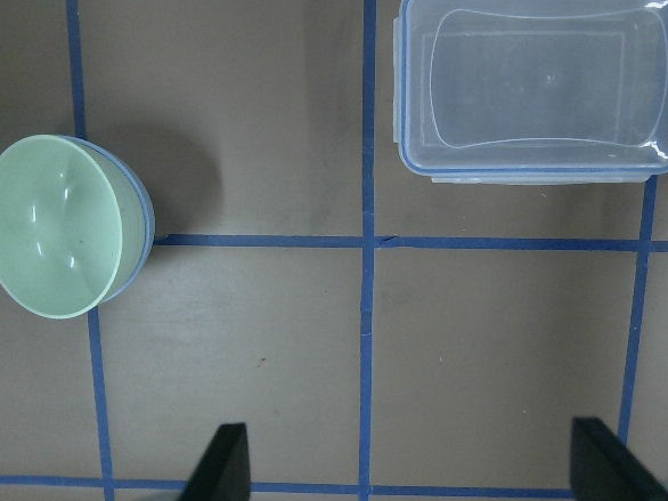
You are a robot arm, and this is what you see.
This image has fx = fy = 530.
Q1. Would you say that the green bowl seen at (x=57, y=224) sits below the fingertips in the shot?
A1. no

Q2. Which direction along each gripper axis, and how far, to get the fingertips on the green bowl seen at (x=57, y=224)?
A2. left 27.3 centimetres / up 4.0 centimetres / forward 28.9 centimetres

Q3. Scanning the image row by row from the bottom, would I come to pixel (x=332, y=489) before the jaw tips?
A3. yes

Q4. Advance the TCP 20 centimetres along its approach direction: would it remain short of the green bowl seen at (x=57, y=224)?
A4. yes

